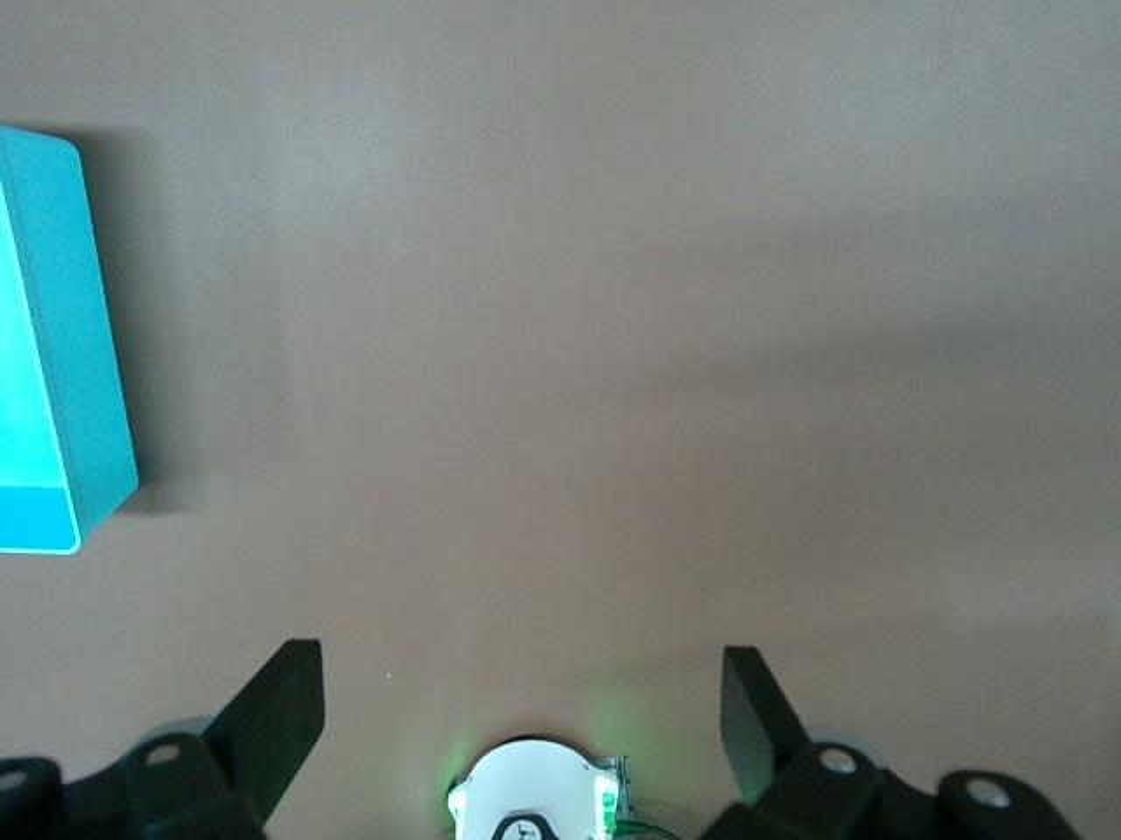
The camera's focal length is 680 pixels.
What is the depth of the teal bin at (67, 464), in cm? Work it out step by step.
True span: about 32.1 cm
Edge pixels: (69, 144), (69, 552)
Span in pixels = 552 - 144 = 408 px
Distance = focal length * true span / span in pixels = 680 * 32.1 / 408 = 53.5 cm
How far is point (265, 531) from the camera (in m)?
0.646
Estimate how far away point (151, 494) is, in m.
0.632
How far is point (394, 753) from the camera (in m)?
0.736
